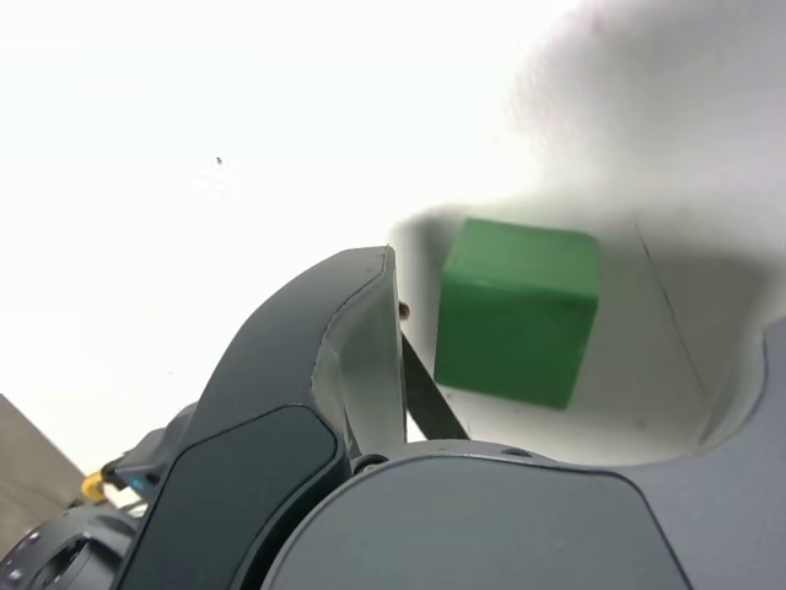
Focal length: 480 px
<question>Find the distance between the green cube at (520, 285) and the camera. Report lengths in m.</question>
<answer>Around 0.124 meters.</answer>
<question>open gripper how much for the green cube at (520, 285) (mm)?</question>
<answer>Around 39 millimeters.</answer>
